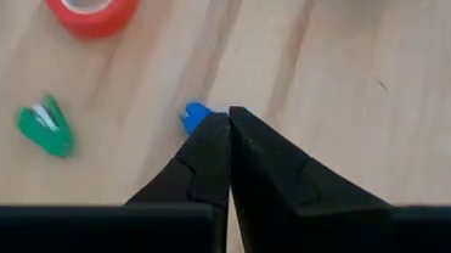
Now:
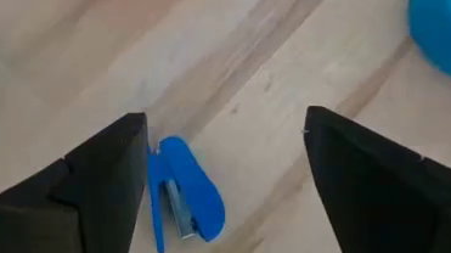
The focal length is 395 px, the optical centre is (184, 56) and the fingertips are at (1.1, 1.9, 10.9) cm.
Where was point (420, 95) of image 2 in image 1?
[336, 10]
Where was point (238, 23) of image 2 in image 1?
[205, 17]
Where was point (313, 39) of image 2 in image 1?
[254, 5]
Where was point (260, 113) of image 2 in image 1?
[241, 66]
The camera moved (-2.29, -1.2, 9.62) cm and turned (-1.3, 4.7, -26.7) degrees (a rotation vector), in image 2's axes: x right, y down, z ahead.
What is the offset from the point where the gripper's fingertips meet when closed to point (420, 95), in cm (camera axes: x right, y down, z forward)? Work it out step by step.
In image 1: (336, 10)
Lens distortion: small
Corrected for the turn = (336, 10) rotated by (1.3, -4.7, 26.7) degrees = (307, 67)
Parallax in x = 307 - 420 = -113 px
Pixels from centre = 307 - 184 = 123 px
Depth = (focal length * move right - pixels from centre * move ahead) / parallax = (395 * (-2.29) - 123 * 9.62) / (-113) = (-904.55 - 1183.26) / (-113) = -2087.81 / (-113) = 18.5 cm
Right of the camera = (x - centre x) * depth / focal length = (420 - 184) * 18.5 / 395 = 11.1 cm
Down from the camera = (y - centre y) * depth / focal length = (95 - 56) * 18.5 / 395 = 1.8 cm
From the fingertips = (right, down, depth) - fingertips = (11.1, 1.8, 18.5) - (1.1, 1.9, 10.9) = (10.0, -0.1, 7.6) cm
Between the fingers? no
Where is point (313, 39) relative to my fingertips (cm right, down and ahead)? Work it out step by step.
In image 1: (254, 5)
Lens distortion: small
Corrected for the turn = (254, 5) rotated by (1.3, -4.7, 26.7) degrees = (239, 26)
Parallax in x = 239 - 313 = -74 px
Pixels from centre = 239 - 184 = 55 px
Depth = (focal length * move right - pixels from centre * move ahead) / parallax = (395 * (-2.29) - 55 * 9.62) / (-74) = (-904.55 - 529.1) / (-74) = -1433.65 / (-74) = 19.4 cm
Right of the camera = (x - centre x) * depth / focal length = (313 - 184) * 19.4 / 395 = 6.3 cm
Down from the camera = (y - centre y) * depth / focal length = (39 - 56) * 19.4 / 395 = -0.8 cm
From the fingertips = (right, down, depth) - fingertips = (6.3, -0.8, 19.4) - (1.1, 1.9, 10.9) = (5.2, -2.7, 8.5) cm
Between the fingers? no
